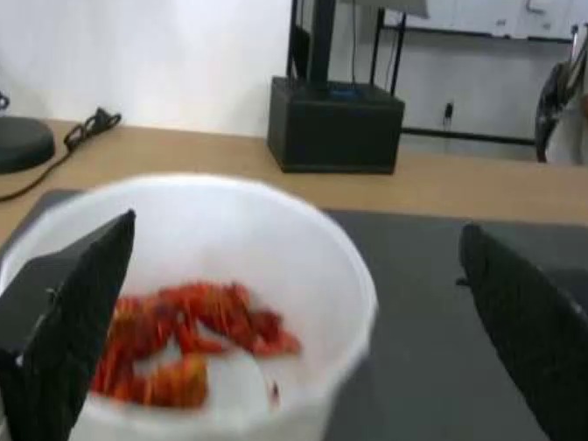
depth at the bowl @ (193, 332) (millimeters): 344
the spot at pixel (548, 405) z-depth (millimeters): 95
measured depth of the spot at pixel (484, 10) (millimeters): 2976
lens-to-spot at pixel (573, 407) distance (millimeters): 88
